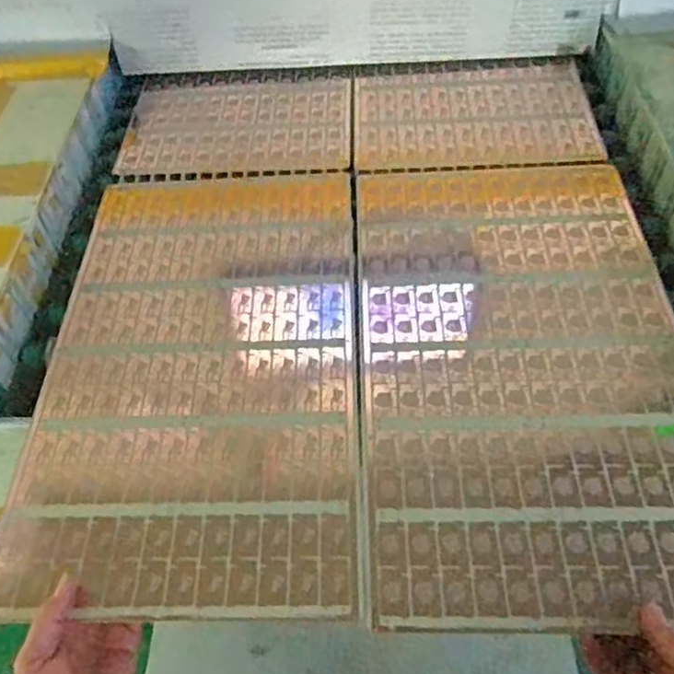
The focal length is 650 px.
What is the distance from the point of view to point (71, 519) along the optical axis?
0.54 metres

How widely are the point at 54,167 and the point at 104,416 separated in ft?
1.11

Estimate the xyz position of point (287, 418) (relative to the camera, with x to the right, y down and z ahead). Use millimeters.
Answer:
(-46, 75, 602)

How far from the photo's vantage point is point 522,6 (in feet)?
2.98

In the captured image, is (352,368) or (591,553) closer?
(591,553)

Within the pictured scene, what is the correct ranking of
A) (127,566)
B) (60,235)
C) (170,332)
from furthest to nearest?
(60,235) → (170,332) → (127,566)

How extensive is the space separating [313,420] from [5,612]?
0.958ft

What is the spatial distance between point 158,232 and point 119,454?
29.5cm

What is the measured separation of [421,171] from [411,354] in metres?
0.29

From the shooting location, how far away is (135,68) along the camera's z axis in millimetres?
970

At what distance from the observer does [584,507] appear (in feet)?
1.78

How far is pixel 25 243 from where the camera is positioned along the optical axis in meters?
0.69

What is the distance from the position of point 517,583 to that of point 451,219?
0.41 metres

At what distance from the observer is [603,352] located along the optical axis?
0.64 m

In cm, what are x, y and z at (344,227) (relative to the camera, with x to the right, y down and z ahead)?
(0.9, -12.5, 75.3)

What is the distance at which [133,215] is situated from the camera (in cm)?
78.7

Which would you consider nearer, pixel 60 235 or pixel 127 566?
pixel 127 566

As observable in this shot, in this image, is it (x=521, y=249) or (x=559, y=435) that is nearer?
(x=559, y=435)

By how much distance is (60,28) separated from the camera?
3.006 feet

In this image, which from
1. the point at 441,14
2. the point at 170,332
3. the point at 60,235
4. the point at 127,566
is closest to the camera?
the point at 127,566

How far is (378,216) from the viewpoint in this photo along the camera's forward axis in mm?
762

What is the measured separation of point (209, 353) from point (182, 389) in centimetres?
4.8

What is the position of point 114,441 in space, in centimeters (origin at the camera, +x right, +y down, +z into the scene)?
(-20.3, 9.6, 59.2)
